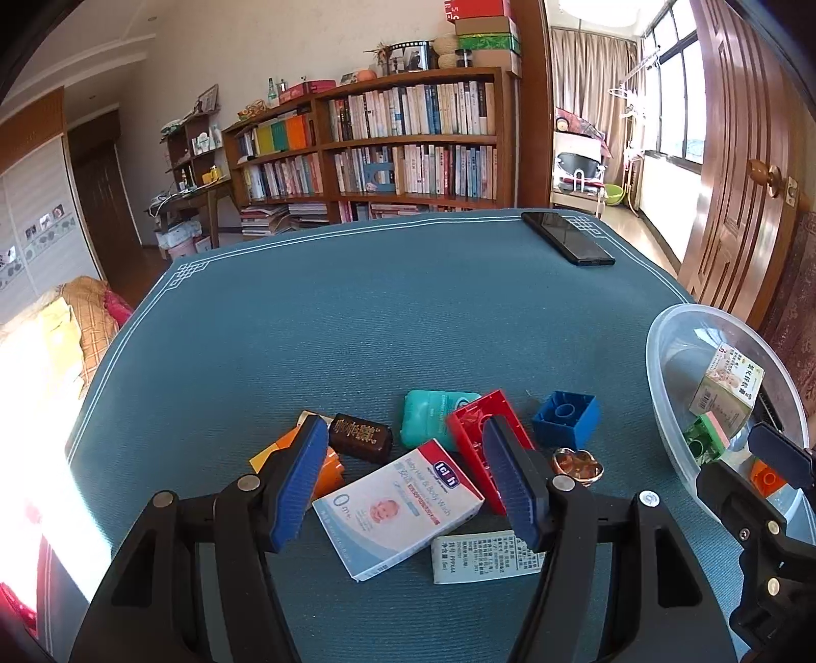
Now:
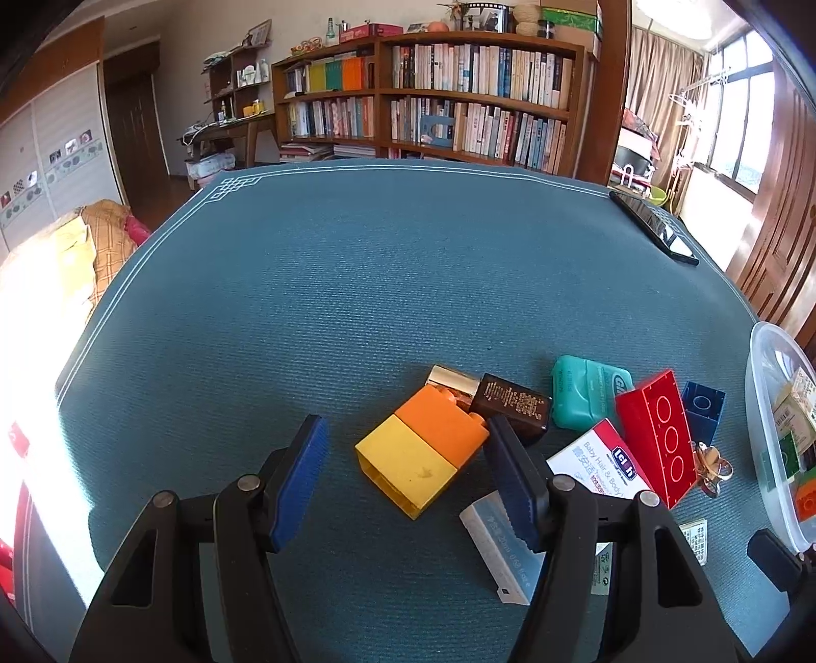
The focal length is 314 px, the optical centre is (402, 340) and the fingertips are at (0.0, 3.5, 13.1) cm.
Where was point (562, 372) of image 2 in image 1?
[406, 404]
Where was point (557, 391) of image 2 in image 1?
[402, 420]
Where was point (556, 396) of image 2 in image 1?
[401, 424]
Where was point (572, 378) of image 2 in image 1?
[413, 409]
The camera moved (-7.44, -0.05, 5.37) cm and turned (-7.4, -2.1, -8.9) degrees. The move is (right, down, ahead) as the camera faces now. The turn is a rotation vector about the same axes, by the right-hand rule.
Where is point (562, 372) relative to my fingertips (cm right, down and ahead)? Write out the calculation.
In image 1: (406, 404)
Lens distortion: too large to triangulate
Depth by eye ≈ 14.2 cm
Right of the camera ≈ 8.0 cm
Down from the camera ≈ 1.6 cm
Offset = (right, down, depth) - fingertips = (8.0, 1.6, 14.2) - (0.0, 3.5, 13.1) = (8.0, -1.9, 1.1) cm
Is that point where the fingertips would close? no
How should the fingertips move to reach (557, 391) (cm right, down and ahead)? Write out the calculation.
In image 1: (402, 420)
Lens distortion: too large to triangulate
Depth by eye ≈ 13.9 cm
Right of the camera ≈ 7.5 cm
Down from the camera ≈ 2.5 cm
Offset = (right, down, depth) - fingertips = (7.5, 2.5, 13.9) - (0.0, 3.5, 13.1) = (7.5, -1.0, 0.8) cm
Is that point where the fingertips would close? no
